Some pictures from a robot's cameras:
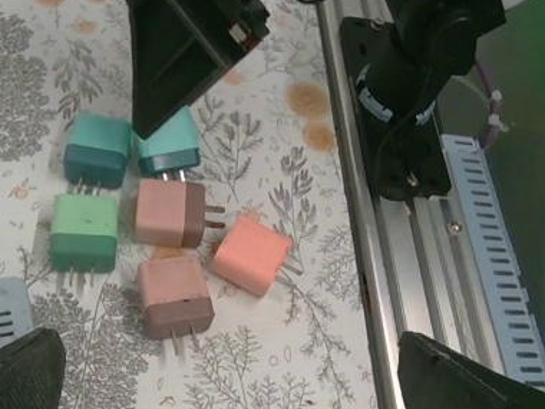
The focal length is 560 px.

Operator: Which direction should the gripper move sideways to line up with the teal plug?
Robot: left
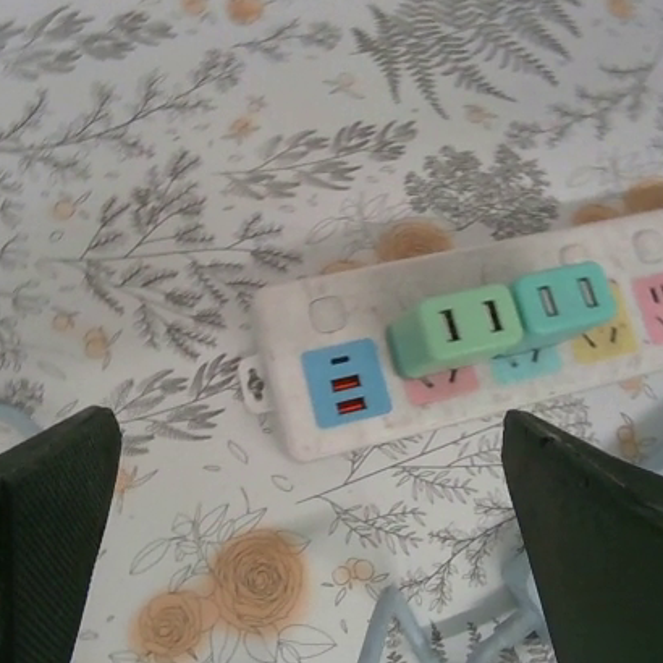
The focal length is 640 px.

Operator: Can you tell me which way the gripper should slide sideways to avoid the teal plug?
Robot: left
